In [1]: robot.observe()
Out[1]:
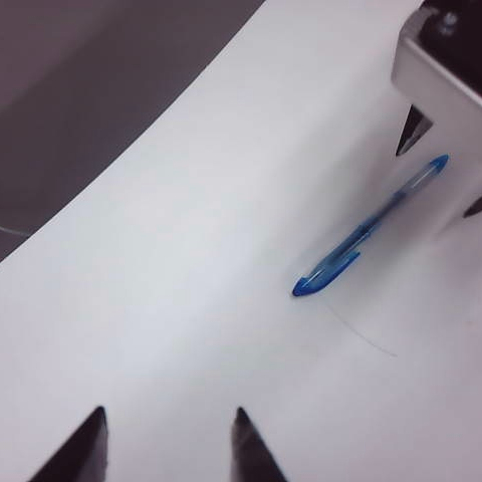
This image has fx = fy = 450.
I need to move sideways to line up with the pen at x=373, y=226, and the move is 12cm to the right.
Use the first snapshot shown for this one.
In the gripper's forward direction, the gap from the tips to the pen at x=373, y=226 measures 22cm.
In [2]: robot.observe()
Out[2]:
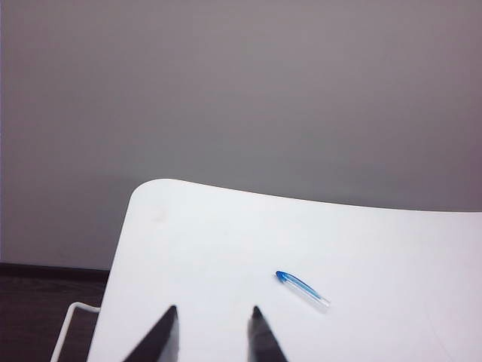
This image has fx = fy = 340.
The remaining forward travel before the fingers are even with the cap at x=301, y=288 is 20cm.
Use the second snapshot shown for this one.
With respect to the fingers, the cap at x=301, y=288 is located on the right.
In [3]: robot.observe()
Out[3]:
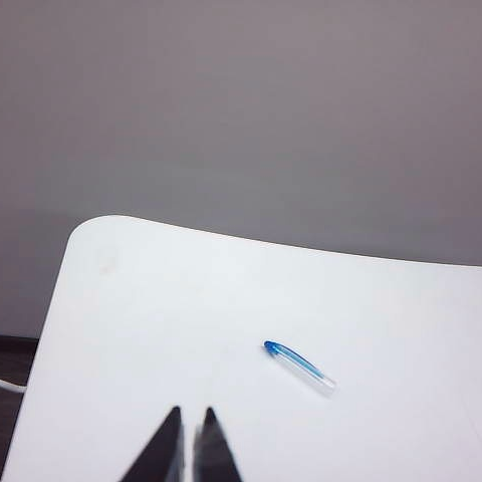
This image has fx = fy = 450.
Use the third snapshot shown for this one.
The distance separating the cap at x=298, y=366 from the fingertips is 29cm.
